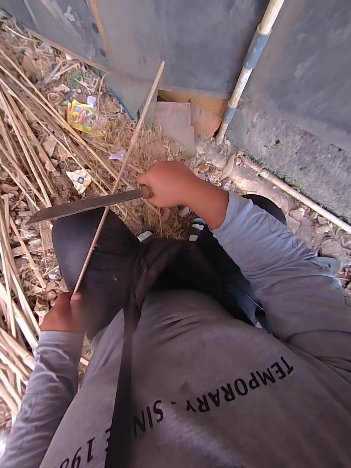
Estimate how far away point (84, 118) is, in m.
0.771
